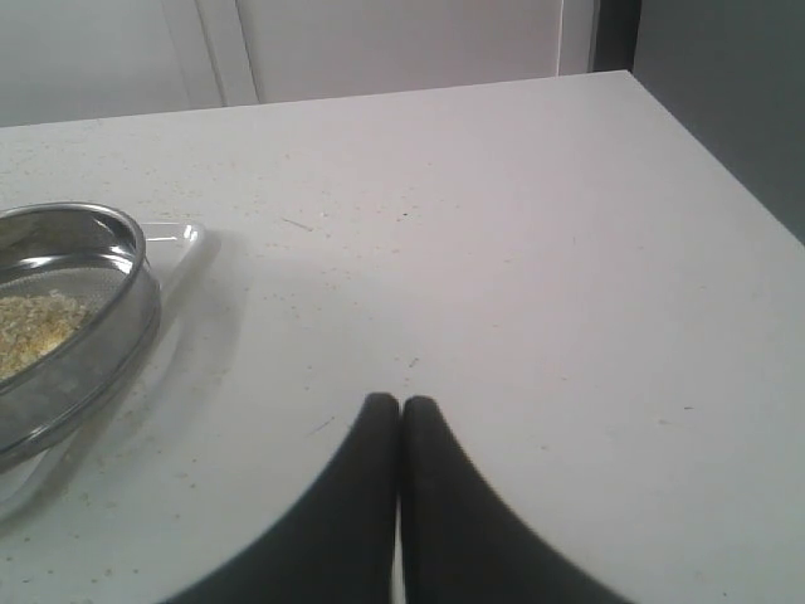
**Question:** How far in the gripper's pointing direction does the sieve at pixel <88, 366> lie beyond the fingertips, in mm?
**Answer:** 175 mm

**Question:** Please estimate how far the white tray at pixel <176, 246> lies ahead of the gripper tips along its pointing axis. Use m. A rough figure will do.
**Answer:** 0.35 m

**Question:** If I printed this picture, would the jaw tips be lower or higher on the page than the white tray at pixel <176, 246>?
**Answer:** lower

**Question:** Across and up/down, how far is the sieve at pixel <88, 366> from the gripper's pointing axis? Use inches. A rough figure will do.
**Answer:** 6 in to the left, 3 in down

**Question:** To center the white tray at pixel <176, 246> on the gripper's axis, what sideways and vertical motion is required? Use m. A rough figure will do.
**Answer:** 0.16 m to the left, 0.07 m down

